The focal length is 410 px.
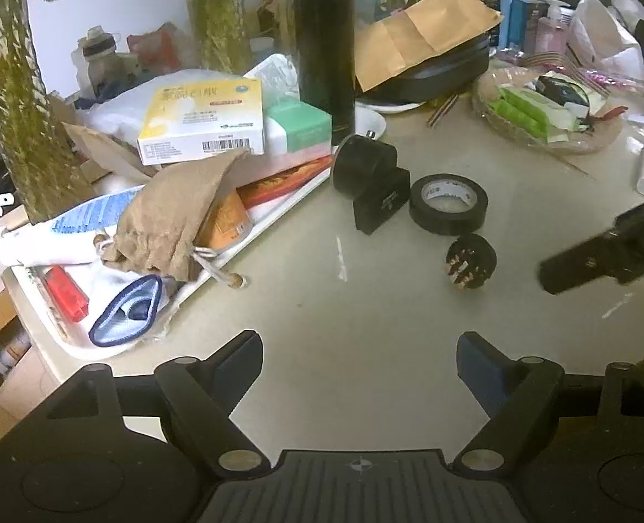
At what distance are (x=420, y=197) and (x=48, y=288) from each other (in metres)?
0.356

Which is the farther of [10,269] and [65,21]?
[65,21]

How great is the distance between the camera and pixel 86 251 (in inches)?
12.58

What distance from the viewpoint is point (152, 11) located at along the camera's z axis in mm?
734

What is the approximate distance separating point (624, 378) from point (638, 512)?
43 mm

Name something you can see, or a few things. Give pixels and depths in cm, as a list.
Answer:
- pale round table (375,319): 29.4 cm

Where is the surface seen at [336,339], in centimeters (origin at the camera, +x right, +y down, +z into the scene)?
(1.0, 5.4, 28.5)

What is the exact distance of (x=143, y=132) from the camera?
31.8 cm

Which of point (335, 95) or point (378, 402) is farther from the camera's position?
point (335, 95)

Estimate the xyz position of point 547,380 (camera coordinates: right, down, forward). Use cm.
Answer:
(5.2, 2.9, 8.3)

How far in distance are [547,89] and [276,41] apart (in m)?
0.599

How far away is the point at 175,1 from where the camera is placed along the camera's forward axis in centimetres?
74.4

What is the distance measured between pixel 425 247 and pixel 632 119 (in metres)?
0.467

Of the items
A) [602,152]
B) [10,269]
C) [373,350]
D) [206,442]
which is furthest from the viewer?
[602,152]

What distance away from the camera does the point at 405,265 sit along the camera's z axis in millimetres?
327

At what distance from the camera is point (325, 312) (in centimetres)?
30.2

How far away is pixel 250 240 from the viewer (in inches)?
13.20

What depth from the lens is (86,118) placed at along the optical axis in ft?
1.279
